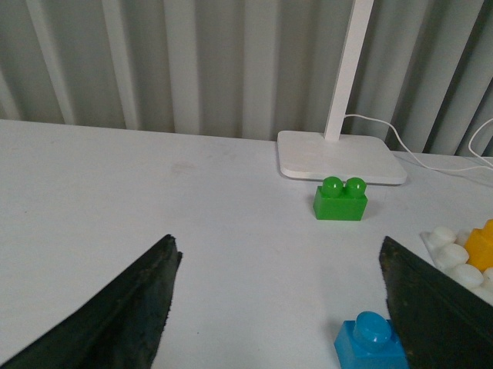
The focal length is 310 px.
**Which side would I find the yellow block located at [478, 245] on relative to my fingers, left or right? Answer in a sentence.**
Horizontally, the yellow block located at [478, 245] is offset from the gripper to the right.

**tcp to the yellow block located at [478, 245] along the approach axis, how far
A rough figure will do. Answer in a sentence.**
The yellow block located at [478, 245] lies ahead of the gripper tips, along the gripper axis, by 19 centimetres.

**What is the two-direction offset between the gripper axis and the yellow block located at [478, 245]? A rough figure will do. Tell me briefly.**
The gripper should go 26 centimetres right and 16 centimetres down.

